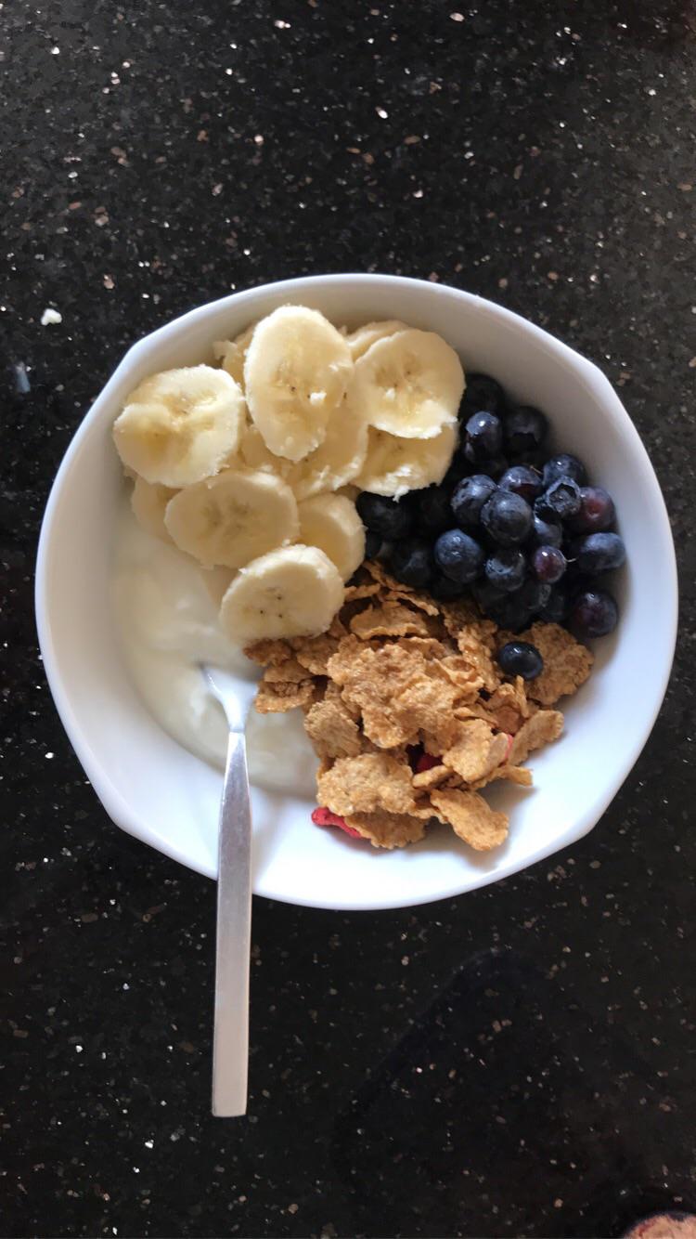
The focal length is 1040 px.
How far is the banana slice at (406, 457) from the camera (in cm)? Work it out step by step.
Edges: (354, 486), (457, 427)
Physical size ≈ 3.3 cm
Size in the image = √((457 - 354)² + (486 - 427)²) = 119 px
Depth = focal length × physical size / size in the image = 1040 × 3.3 / 119 = 28.8 cm
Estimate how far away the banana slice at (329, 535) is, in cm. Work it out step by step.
Edges: (344, 496), (344, 581)
Physical size ≈ 2.4 cm
Size in the image = 581 - 496 = 85 px
Depth = focal length × physical size / size in the image = 1040 × 2.4 / 85 = 29.4 cm
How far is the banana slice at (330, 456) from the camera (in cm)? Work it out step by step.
Edges: (363, 408), (297, 500)
Physical size ≈ 3.2 cm
Size in the image = √((363 - 297)² + (500 - 408)²) = 113 px
Depth = focal length × physical size / size in the image = 1040 × 3.2 / 113 = 29.5 cm
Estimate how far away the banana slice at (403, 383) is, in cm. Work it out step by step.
Edges: (408, 327), (408, 439)
Physical size ≈ 3.1 cm
Size in the image = 439 - 327 = 112 px
Depth = focal length × physical size / size in the image = 1040 × 3.1 / 112 = 28.8 cm
